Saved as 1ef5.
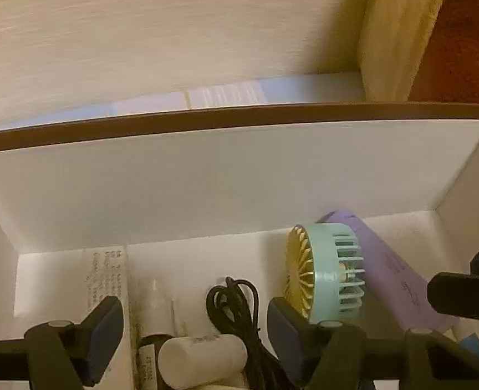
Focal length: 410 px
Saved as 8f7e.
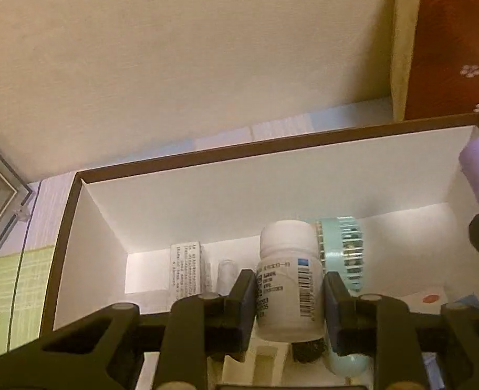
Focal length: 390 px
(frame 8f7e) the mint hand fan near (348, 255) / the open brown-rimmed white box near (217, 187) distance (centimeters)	11.7
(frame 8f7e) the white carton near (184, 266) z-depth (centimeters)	32.0
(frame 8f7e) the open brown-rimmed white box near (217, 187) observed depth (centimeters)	32.0
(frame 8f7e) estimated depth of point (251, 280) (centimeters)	13.7
